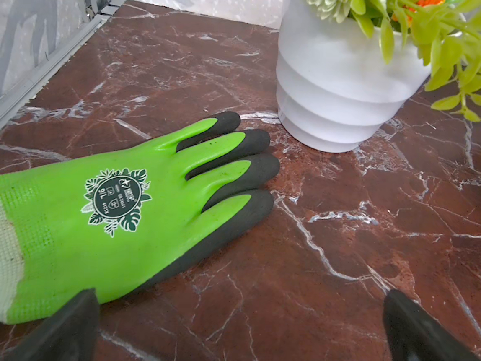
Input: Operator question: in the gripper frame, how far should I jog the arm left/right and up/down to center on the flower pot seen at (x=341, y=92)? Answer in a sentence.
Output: The gripper should go 6.9 cm right and 3.0 cm up.
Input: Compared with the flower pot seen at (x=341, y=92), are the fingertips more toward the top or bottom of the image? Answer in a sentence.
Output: The fingertips are nearer the bottom of the image than the flower pot seen at (x=341, y=92).
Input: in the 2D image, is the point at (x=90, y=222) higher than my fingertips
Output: Yes.
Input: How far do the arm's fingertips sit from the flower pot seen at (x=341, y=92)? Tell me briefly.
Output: Around 15.1 cm to the flower pot.
